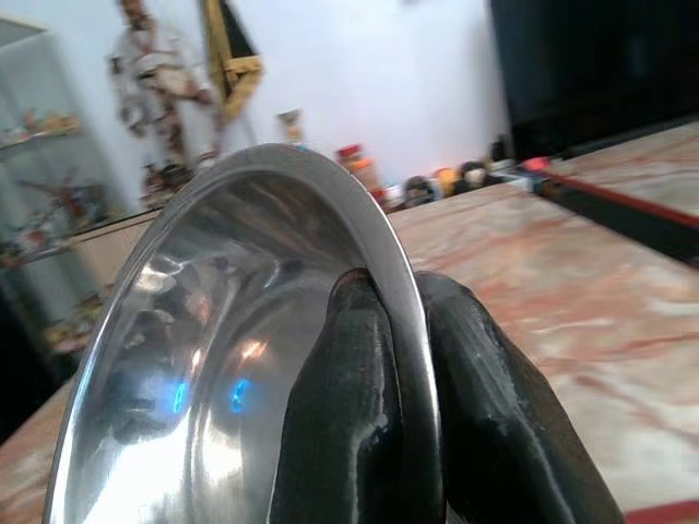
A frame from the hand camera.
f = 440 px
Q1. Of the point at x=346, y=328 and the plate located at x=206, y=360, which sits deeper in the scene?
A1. The plate located at x=206, y=360.

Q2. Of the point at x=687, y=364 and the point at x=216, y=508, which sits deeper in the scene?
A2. The point at x=687, y=364.

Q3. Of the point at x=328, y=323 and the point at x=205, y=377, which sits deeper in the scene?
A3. The point at x=205, y=377.

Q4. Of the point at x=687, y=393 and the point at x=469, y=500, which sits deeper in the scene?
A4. The point at x=687, y=393.

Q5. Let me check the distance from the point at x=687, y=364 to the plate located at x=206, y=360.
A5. Around 35 centimeters.

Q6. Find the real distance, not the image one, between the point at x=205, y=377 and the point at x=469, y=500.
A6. Around 14 centimeters.

